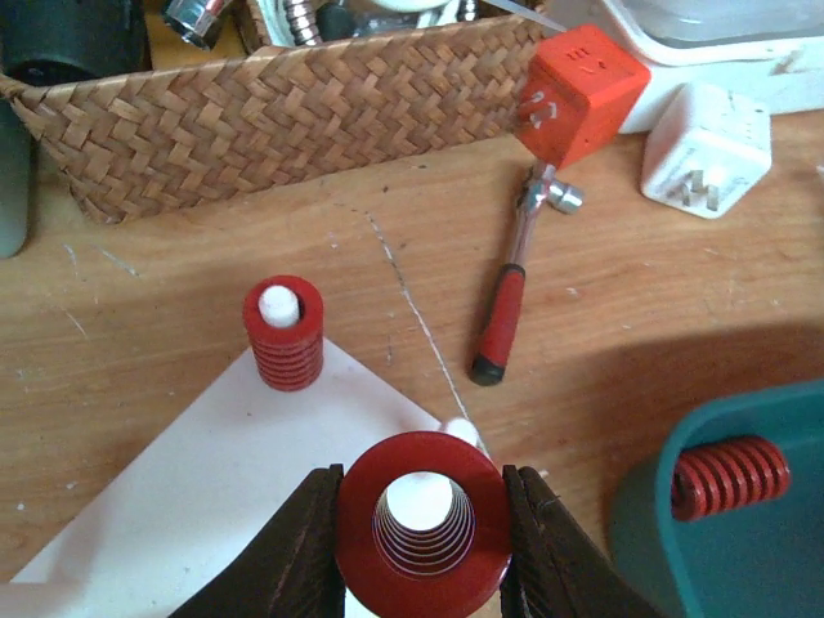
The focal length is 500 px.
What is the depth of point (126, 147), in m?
0.23
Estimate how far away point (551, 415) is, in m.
0.26
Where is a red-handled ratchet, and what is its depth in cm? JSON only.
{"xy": [515, 290], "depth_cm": 26.3}
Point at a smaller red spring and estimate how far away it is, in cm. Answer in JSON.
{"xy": [283, 332], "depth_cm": 18.6}
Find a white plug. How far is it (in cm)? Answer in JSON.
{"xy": [708, 161], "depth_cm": 29.8}
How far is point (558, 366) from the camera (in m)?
0.27
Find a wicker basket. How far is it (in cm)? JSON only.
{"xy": [296, 103], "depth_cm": 24.4}
